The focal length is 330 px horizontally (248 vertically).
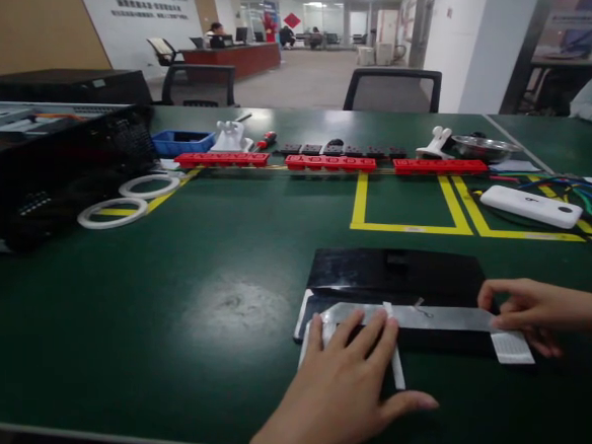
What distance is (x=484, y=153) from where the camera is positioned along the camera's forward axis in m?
0.677

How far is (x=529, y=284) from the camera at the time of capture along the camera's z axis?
32.1 centimetres

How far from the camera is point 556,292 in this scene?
0.967 feet

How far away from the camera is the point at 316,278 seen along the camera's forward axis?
43.0 centimetres

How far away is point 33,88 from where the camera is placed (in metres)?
0.998

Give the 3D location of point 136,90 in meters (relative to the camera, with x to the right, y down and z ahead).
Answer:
(-0.627, -0.698, 1.298)

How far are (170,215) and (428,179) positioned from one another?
1.654 feet

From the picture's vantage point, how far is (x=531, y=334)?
32.6 cm

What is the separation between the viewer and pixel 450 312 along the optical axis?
36.3 centimetres

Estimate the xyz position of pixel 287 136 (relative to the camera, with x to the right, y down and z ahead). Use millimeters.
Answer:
(-100, -1296, 3598)

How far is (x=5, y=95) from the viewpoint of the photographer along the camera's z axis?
992 mm

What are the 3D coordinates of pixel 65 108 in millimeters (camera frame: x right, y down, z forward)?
(-487, -326, 730)

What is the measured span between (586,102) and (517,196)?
0.996 m

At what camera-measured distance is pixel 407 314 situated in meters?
0.371

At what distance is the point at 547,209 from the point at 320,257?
1.267ft
